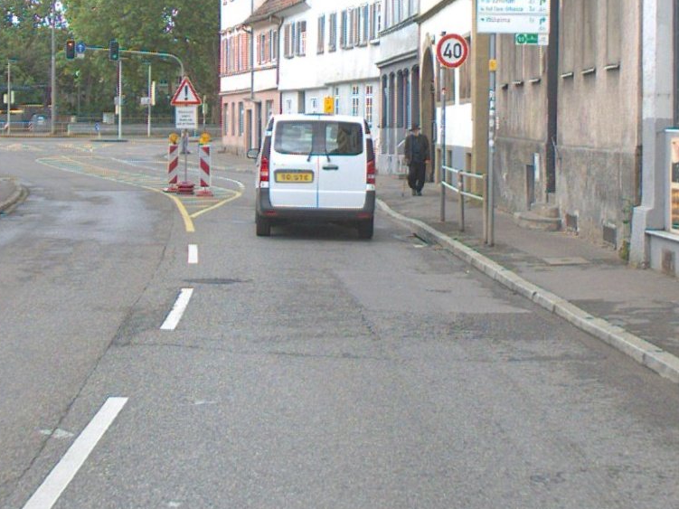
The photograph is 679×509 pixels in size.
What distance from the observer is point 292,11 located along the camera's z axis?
6885 cm

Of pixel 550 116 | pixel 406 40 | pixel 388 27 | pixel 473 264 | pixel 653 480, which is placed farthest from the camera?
pixel 388 27

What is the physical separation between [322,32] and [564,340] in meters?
53.5

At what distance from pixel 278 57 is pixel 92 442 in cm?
6547

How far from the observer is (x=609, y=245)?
63.8 ft

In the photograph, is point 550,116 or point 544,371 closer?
point 544,371

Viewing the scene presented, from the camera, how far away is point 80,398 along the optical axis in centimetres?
889

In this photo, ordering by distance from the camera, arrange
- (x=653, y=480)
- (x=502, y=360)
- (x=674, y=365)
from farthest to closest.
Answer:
(x=502, y=360) → (x=674, y=365) → (x=653, y=480)

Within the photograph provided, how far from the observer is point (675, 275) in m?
15.8

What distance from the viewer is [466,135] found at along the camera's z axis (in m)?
34.0

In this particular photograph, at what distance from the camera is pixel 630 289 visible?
14785 millimetres

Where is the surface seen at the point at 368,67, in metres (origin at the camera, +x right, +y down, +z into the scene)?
(1.17, -7.11, 57.98)

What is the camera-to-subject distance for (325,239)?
2348cm

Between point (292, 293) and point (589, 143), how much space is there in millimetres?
7338

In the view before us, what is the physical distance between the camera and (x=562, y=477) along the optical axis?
7.01 metres

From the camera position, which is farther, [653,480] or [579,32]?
[579,32]

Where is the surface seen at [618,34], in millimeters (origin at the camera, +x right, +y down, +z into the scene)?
(3706, -2769, 19261)

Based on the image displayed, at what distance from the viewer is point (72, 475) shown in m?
6.84

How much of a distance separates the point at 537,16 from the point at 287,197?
4601mm

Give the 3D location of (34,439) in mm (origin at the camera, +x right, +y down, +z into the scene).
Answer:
(-1579, 914, 7635)

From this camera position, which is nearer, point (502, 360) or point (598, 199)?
point (502, 360)

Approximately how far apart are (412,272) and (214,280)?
2.95 meters

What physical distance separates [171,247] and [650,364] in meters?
11.2
